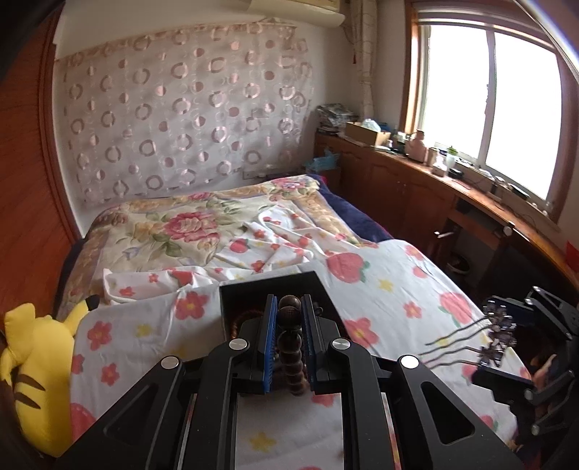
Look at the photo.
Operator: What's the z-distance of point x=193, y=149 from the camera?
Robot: 166.1 cm
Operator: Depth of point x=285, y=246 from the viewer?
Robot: 76.5 cm
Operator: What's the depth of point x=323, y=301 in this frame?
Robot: 27.3 cm
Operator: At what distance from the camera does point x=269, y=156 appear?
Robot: 198.3 cm
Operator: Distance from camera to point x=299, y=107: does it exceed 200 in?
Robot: No
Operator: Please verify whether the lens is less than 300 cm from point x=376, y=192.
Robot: Yes
